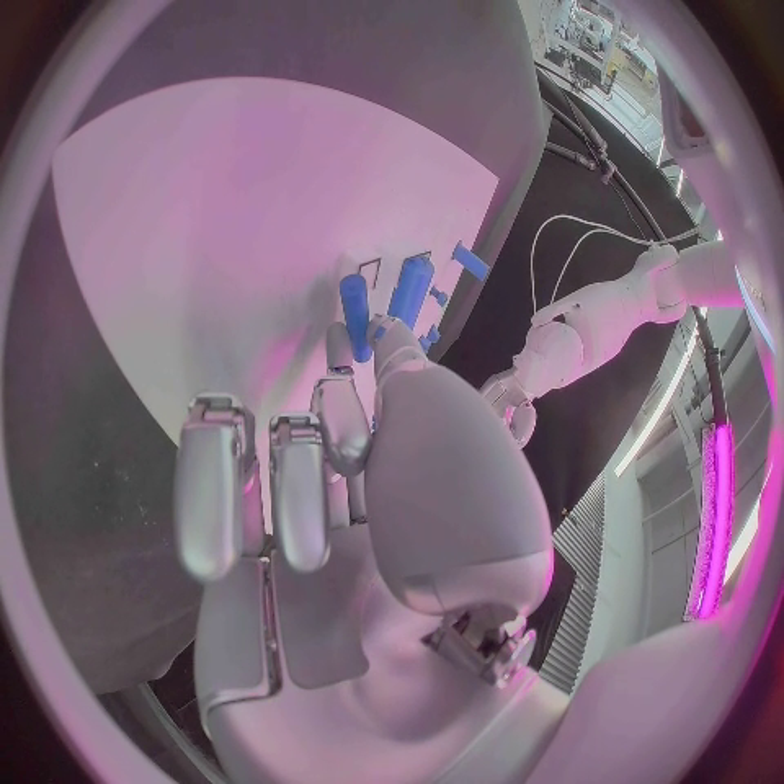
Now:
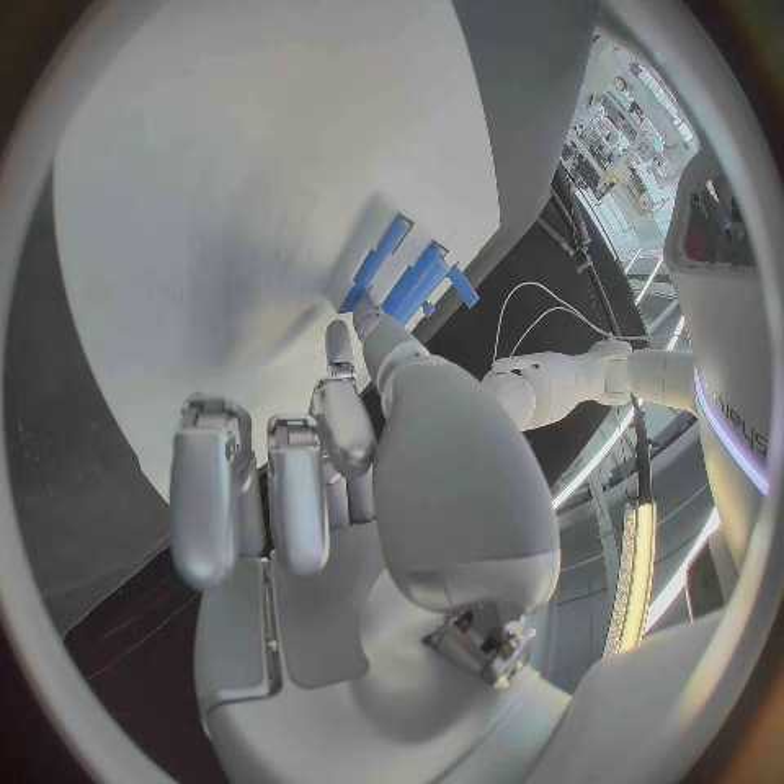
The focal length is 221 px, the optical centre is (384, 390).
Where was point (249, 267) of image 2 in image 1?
[265, 363]
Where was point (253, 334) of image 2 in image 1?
[287, 396]
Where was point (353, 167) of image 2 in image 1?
[308, 260]
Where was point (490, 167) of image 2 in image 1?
[449, 149]
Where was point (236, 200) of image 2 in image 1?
[239, 338]
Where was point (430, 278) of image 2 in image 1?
[415, 292]
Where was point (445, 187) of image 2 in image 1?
[405, 202]
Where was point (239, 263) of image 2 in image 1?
[258, 365]
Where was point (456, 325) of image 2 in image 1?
[494, 287]
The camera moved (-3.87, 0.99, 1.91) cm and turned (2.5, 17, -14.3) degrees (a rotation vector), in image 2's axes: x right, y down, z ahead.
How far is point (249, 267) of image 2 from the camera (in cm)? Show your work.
Match in image 1: (265, 363)
Lens distortion: too large to triangulate
Estimated depth ≈ 6.8 cm
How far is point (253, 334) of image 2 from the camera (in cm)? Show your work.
Match in image 1: (287, 396)
Lens distortion: too large to triangulate
Estimated depth ≈ 9.7 cm
